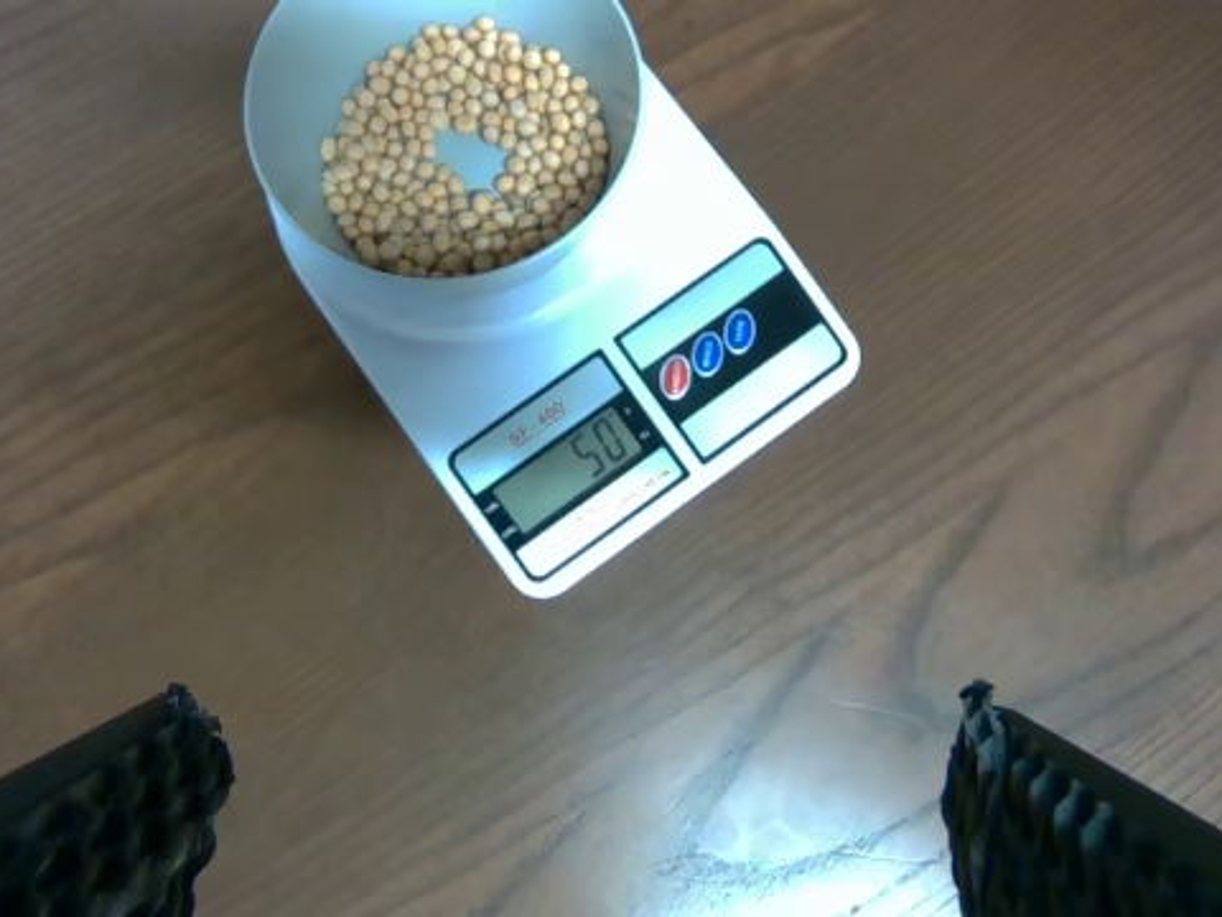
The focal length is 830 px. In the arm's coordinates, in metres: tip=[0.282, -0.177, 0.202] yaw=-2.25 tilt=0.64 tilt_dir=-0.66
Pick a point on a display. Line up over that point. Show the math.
Display: pixel (591, 452)
Where the gripper would land: (596, 655)
Error right in the image ≈ -0.002 m
Error up in the image ≈ 0.071 m
Image right, in the arm's axes = (cos(yaw), sin(yaw)) = (cos(-2.25), sin(-2.25)) = (-0.628, -0.778)
Image up, in the arm's axes = (-sin(yaw), cos(yaw)) = (0.778, -0.628)
Move = error right × image right + error up × image up = -0.002 × (-0.628, -0.778) + 0.071 × (0.778, -0.628) = (0.056, -0.043) m
Goal = tip + move = (0.282, -0.177) + (0.056, -0.043) = (0.338, -0.220) m
Length of the move = √(0.056² + (-0.043)²) = 0.071 m
Lined up before moving (within 0.02 m)? 0.071 ≥ 0.02, so no
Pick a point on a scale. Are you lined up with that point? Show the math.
Scale: pixel (762, 227)
Where the gripper would land: (596, 655)
Error right in the image ≈ 0.060 m
Error up in the image ≈ 0.154 m
Image right, in the arm's axes = (cos(yaw), sin(yaw)) = (cos(-2.25), sin(-2.25)) = (-0.628, -0.778)
Image up, in the arm's axes = (-sin(yaw), cos(yaw)) = (0.778, -0.628)
Move = error right × image right + error up × image up = 0.060 × (-0.628, -0.778) + 0.154 × (0.778, -0.628) = (0.082, -0.143) m
Goal = tip + move = (0.282, -0.177) + (0.082, -0.143) = (0.364, -0.320) m
Length of the move = √(0.082² + (-0.143)²) = 0.165 m
Lined up (within 0.02 m)? 0.165 ≥ 0.02, so no
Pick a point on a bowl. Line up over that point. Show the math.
Bowl: pixel (439, 304)
Where the gripper would land: (596, 655)
Error right in the image ≈ -0.050 m
Error up in the image ≈ 0.109 m
Image right, in the arm's axes = (cos(yaw), sin(yaw)) = (cos(-2.25), sin(-2.25)) = (-0.628, -0.778)
Image up, in the arm's axes = (-sin(yaw), cos(yaw)) = (0.778, -0.628)
Move = error right × image right + error up × image up = -0.050 × (-0.628, -0.778) + 0.109 × (0.778, -0.628) = (0.116, -0.030) m
Goal = tip + move = (0.282, -0.177) + (0.116, -0.030) = (0.398, -0.207) m
Length of the move = √(0.116² + (-0.030)²) = 0.120 m
Lined up before moving (within 0.02 m)? 0.120 ≥ 0.02, so no
